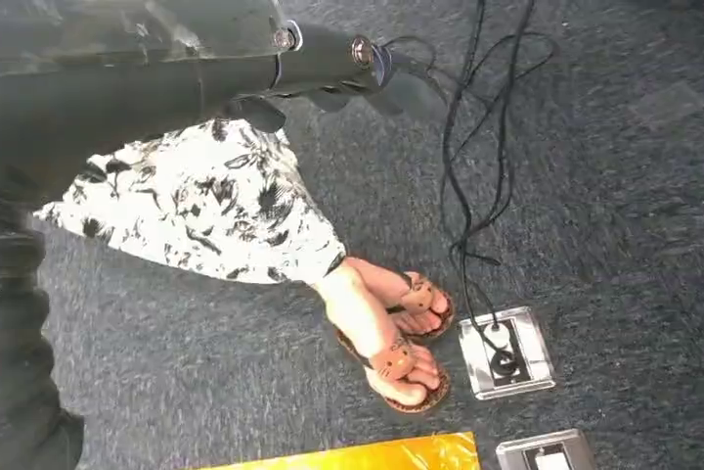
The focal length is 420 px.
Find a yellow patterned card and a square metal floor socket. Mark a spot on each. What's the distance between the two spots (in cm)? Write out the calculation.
Yellow patterned card: pixel (443, 450), depth ≈ 62.2 cm
Square metal floor socket: pixel (558, 450), depth ≈ 58.3 cm
Offset in the image plane ≈ 15.5 cm
Depth offset = 62.2 − 58.3 = 3.9 cm
Distance = √(offset in the image plane² + depth offset²) = √(15.5² + 3.9²) = 16.0 cm
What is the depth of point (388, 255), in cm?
75.2
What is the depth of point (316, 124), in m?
0.915
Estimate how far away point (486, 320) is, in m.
0.668
